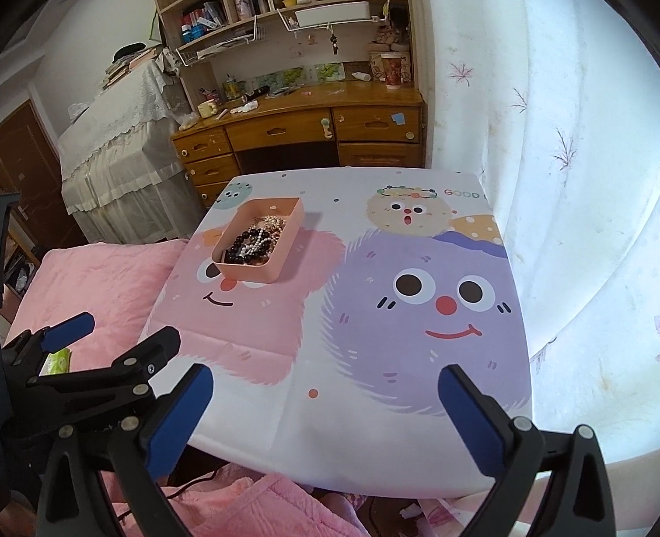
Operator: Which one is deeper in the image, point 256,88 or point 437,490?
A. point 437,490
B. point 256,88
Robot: B. point 256,88
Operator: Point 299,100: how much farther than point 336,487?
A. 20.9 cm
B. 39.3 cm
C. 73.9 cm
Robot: C. 73.9 cm
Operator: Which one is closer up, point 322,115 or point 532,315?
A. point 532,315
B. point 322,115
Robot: A. point 532,315
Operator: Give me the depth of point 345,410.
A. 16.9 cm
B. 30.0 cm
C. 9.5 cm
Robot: B. 30.0 cm
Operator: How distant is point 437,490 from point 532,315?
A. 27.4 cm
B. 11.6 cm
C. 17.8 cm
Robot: A. 27.4 cm
